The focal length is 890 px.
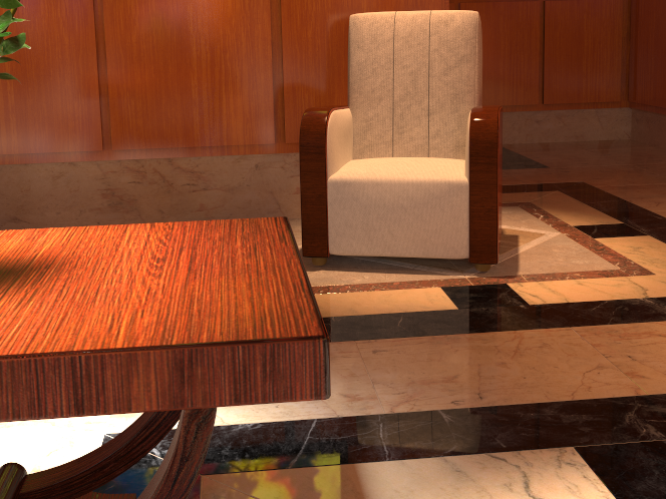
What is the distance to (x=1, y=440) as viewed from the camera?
2.08 m

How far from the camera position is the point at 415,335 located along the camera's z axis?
2684 mm

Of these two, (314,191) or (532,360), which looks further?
(314,191)

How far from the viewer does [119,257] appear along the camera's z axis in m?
1.54

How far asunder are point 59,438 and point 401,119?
6.62 feet

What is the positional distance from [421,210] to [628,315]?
0.82 meters

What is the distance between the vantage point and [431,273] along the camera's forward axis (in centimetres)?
332

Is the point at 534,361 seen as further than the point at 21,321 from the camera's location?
Yes

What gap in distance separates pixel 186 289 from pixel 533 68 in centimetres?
553

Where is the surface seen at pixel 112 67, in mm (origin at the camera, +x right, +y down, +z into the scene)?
(-1000, -825, 3965)

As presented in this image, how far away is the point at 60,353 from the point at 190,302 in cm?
23

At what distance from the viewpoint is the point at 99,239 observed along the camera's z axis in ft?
5.45

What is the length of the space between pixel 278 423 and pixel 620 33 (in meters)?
5.25

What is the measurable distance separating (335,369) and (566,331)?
734 millimetres

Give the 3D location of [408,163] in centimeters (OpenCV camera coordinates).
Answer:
(29, -33, 338)

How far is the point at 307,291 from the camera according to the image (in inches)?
52.0

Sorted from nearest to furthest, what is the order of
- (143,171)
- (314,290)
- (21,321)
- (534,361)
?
(21,321) < (534,361) < (314,290) < (143,171)

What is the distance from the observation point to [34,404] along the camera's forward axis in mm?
1106

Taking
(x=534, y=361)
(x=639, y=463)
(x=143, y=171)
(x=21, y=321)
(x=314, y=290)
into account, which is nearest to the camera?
(x=21, y=321)

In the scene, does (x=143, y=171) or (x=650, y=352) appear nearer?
(x=650, y=352)

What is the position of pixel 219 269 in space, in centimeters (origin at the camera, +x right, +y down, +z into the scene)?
(-18, 3, 145)

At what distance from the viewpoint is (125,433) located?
5.63ft

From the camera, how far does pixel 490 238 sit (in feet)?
10.6
